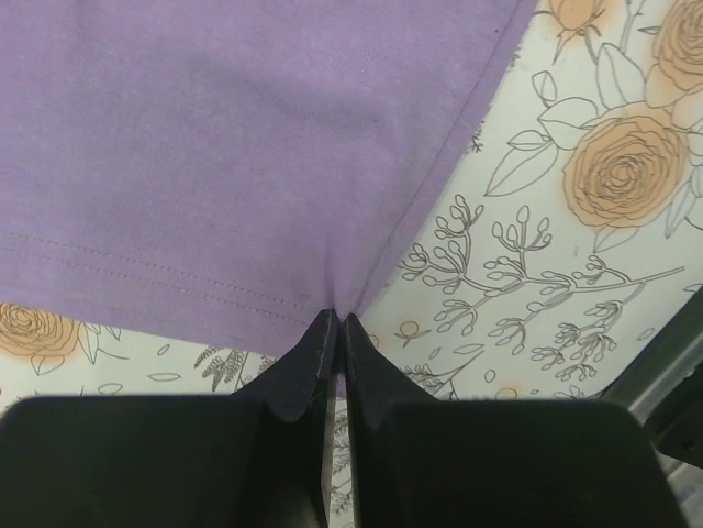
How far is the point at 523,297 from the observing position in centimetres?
15.9

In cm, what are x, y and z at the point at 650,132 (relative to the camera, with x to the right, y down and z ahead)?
(9.6, -4.2, 13.3)

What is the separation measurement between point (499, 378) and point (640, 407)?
68 mm

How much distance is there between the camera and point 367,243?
0.479 feet

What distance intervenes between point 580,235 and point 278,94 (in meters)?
0.111

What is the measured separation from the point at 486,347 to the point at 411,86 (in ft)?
0.331

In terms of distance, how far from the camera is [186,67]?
4.86 inches

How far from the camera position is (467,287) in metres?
0.157

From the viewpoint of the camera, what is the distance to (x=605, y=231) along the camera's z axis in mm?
147

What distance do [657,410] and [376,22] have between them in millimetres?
197

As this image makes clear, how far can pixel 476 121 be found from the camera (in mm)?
132

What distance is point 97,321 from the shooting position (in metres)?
0.162

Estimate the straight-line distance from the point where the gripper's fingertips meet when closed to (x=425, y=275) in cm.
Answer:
3.5

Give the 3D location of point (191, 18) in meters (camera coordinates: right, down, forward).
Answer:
(-0.042, -0.069, 0.118)

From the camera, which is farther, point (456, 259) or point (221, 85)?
point (456, 259)

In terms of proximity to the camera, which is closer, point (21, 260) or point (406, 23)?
point (406, 23)

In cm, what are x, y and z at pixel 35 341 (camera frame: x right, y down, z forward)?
(-12.1, 2.9, 16.7)

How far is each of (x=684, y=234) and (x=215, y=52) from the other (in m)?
0.165

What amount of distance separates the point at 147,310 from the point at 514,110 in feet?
0.469

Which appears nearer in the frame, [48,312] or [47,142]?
[47,142]

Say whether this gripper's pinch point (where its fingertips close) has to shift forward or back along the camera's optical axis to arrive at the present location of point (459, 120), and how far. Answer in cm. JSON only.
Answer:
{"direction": "back", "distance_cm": 1.8}

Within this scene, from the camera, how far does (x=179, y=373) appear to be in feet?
0.572

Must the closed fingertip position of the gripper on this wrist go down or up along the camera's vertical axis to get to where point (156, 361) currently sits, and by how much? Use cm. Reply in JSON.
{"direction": "down", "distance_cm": 1.9}

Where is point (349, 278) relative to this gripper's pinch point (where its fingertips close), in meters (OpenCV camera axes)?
(0.004, -0.014, 0.002)

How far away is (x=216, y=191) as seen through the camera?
140mm
